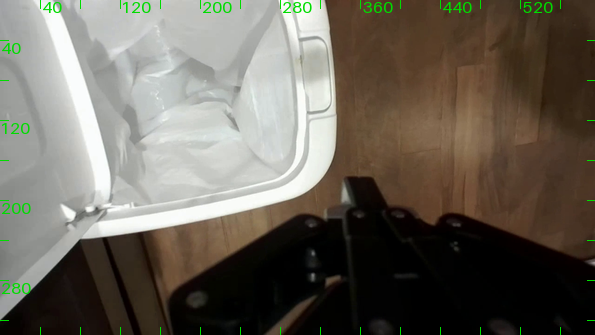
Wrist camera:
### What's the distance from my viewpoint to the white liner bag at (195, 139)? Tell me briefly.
The depth is 39.4 cm.

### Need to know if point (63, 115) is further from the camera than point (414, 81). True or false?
False

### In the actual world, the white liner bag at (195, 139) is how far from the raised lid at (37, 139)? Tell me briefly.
Somewhere around 16.1 cm.

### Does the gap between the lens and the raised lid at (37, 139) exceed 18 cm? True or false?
True

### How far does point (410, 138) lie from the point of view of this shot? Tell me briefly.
115.5 cm, roughly.

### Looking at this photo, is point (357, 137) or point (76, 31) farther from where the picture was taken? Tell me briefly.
My answer is point (357, 137).

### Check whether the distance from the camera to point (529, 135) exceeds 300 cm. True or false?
False

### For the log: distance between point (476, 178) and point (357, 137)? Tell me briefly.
My estimate is 51.2 cm.

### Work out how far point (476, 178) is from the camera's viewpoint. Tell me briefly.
Close to 126.3 cm.

